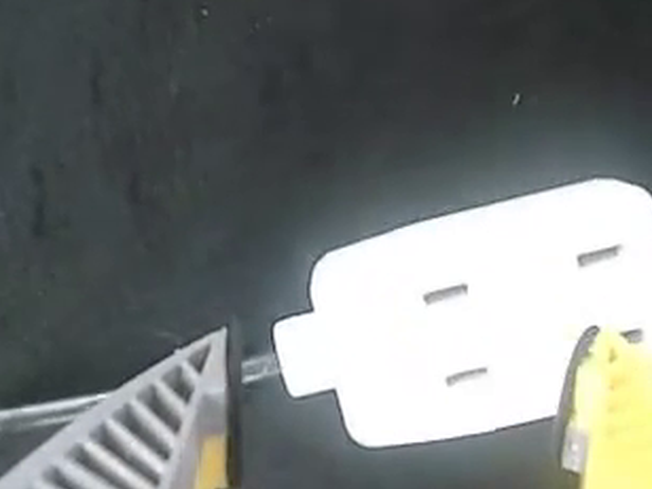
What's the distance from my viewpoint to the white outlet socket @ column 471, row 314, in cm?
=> 13.9 centimeters.
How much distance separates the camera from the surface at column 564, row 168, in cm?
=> 15.0 centimeters.
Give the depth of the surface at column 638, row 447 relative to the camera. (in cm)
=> 10.4 centimeters.
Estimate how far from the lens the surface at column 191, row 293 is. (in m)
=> 0.153 meters.
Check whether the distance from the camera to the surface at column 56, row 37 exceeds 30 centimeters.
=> No.
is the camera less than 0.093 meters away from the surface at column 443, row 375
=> No.
